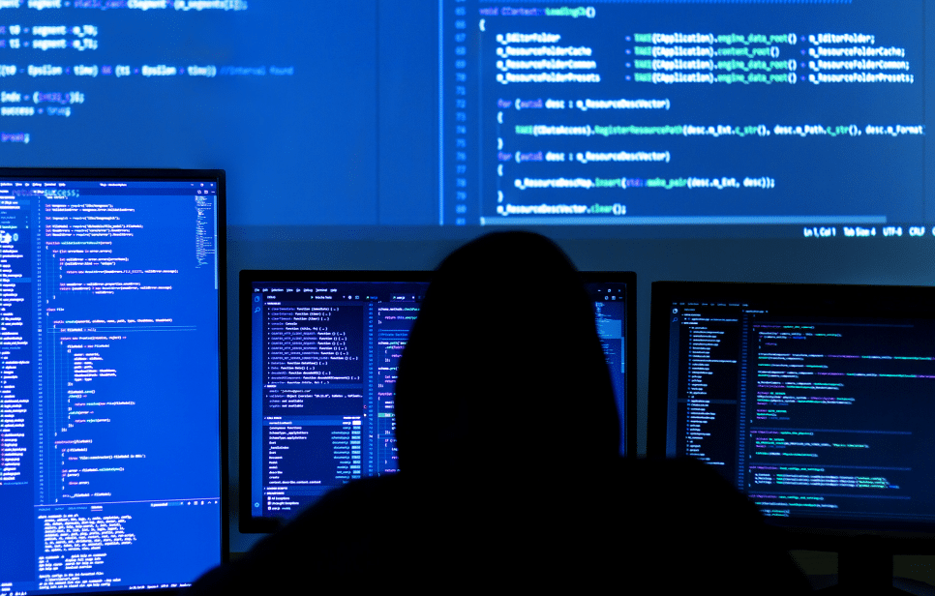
The estimate for the length of the computer monitor near (355, 377) is 0.56 m.
